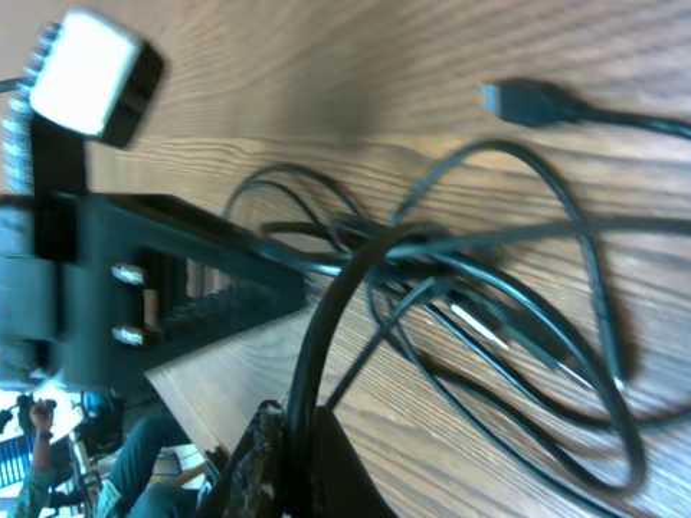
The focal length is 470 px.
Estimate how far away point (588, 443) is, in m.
0.186
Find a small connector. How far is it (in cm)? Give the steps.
Location: (530, 102)
Edge pixels: (529, 125), (535, 81)
Size in pixels = √((535 − 529)² + (125 − 81)²) = 44 px
True size ≈ 1.7 cm
Depth = focal length × true size ÷ size in pixels = 470 × 1.7 ÷ 44 = 18.2 cm
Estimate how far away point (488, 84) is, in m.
0.198
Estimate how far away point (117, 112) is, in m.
0.173
